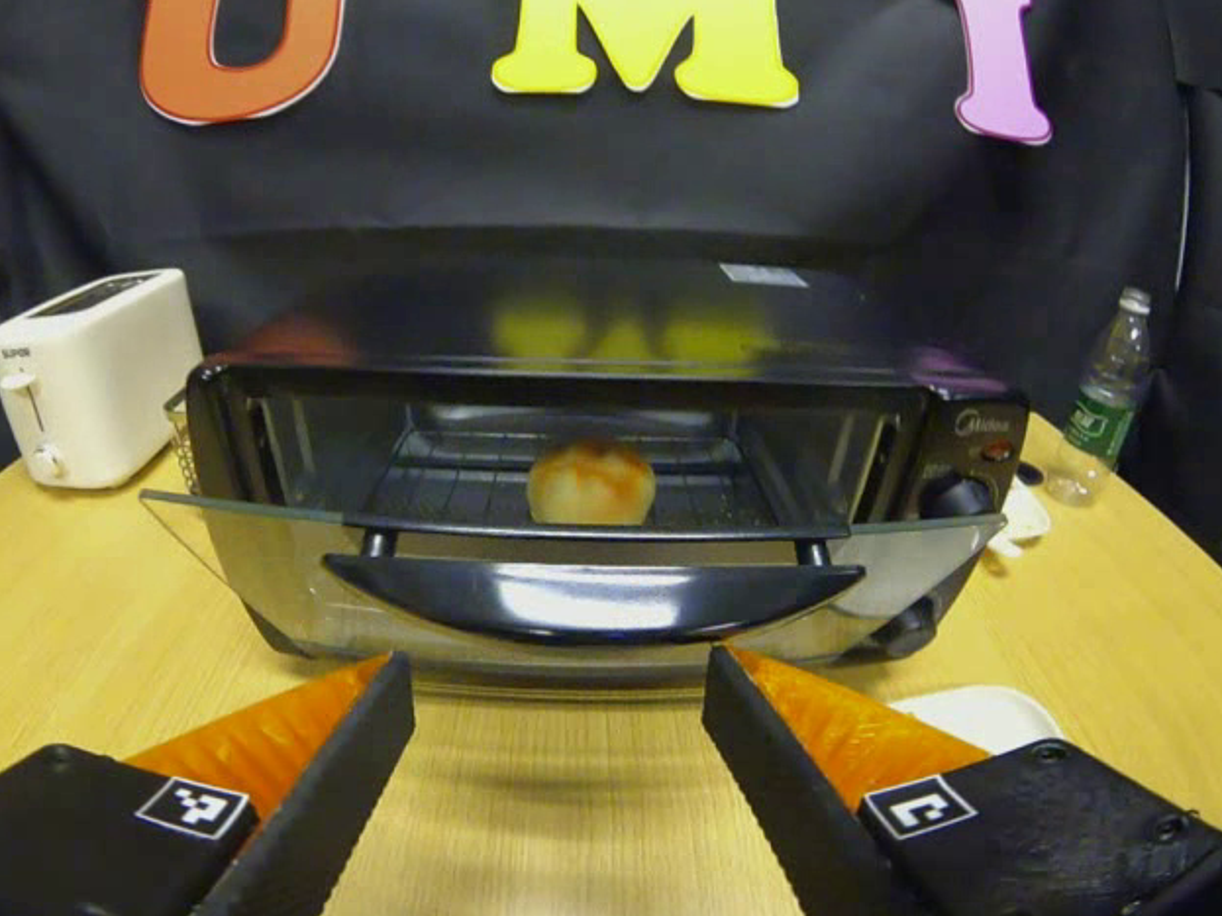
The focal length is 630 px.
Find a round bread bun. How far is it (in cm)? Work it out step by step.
Pixel: (589, 489)
Edges: (528, 482), (654, 482)
Size in the image = 654 - 528 = 126 px
True size ≈ 6.4 cm
Depth = focal length · true size / size in the image = 630 · 6.4 / 126 = 32.0 cm
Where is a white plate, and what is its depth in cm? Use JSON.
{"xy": [991, 714], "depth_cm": 23.3}
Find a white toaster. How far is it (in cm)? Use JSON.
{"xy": [93, 357], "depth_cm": 37.2}
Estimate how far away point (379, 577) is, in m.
0.15
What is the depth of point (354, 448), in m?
0.33
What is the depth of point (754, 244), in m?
0.65
